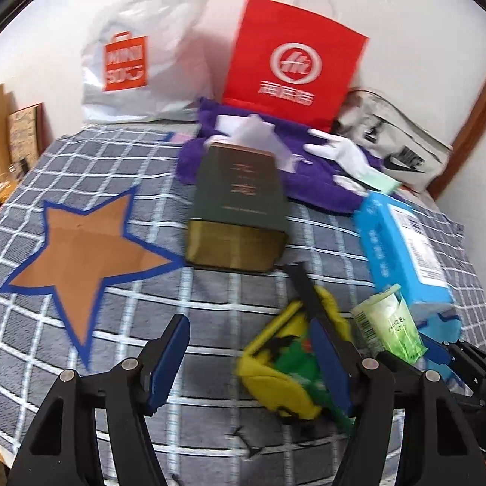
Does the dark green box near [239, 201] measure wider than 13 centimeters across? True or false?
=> false
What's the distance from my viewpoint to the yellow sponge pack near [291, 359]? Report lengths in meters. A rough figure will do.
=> 0.15 meters
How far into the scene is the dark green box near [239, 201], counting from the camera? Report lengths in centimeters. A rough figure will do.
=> 17 centimeters
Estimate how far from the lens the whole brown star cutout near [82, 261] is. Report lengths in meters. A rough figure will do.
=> 0.17 meters
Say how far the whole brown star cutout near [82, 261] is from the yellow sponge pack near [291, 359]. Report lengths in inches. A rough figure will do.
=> 8 inches
